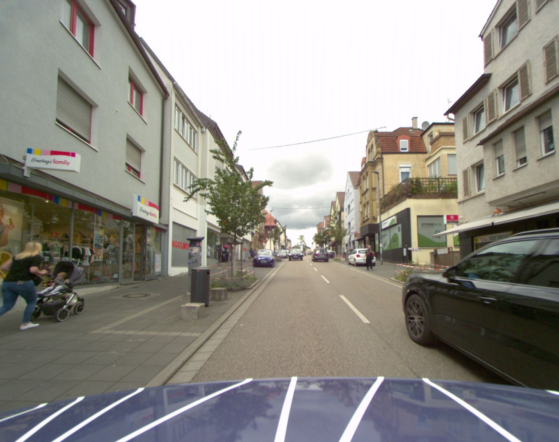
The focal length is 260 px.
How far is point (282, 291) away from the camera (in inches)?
381

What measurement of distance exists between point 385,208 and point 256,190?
18.4 metres

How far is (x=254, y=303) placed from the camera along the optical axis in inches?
307

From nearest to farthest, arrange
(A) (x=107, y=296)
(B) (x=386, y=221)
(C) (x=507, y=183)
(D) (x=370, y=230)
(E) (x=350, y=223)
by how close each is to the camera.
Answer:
(A) (x=107, y=296) → (C) (x=507, y=183) → (B) (x=386, y=221) → (D) (x=370, y=230) → (E) (x=350, y=223)

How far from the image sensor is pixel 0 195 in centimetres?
594

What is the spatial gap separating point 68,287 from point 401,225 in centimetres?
2169

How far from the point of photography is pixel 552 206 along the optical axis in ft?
27.1

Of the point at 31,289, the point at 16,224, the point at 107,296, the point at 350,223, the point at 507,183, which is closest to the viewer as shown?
the point at 31,289

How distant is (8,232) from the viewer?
7.17 metres

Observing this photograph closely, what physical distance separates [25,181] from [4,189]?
552 millimetres

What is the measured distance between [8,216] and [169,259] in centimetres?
674

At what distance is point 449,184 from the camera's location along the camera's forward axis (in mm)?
20260

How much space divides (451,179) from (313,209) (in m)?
26.3

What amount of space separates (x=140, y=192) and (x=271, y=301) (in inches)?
314

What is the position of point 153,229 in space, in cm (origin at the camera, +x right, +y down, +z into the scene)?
(-583, 45, 1238)

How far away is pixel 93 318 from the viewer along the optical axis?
595cm

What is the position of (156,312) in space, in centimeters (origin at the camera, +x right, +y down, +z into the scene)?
(-318, 240, 666)

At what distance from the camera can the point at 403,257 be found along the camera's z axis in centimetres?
2052

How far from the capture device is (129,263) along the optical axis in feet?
34.0

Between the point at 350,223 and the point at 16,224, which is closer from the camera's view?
the point at 16,224

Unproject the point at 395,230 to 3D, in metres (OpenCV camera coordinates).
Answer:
(10.69, 0.95, 22.75)

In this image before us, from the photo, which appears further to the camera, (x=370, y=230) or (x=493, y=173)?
(x=370, y=230)

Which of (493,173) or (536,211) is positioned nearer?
(536,211)
